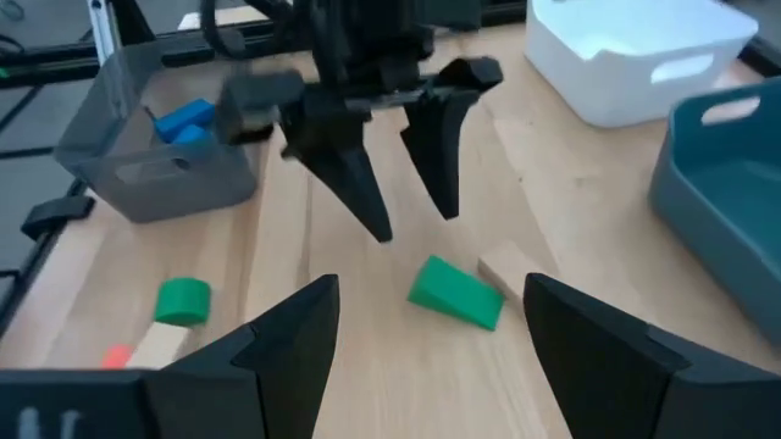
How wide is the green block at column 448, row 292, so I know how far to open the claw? about 30 millimeters
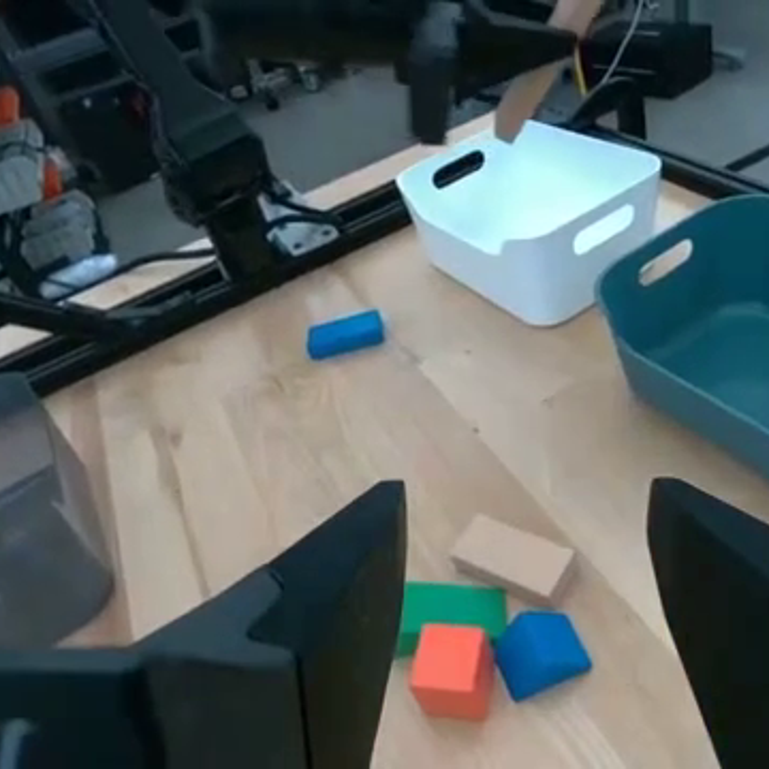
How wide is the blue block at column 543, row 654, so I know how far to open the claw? about 38 millimeters
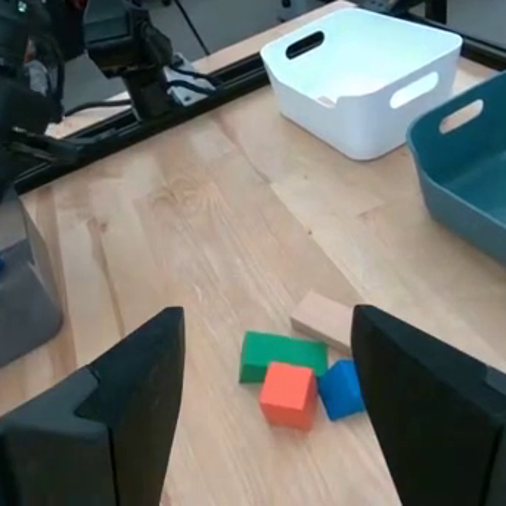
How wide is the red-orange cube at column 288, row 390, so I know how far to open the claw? about 35 millimeters
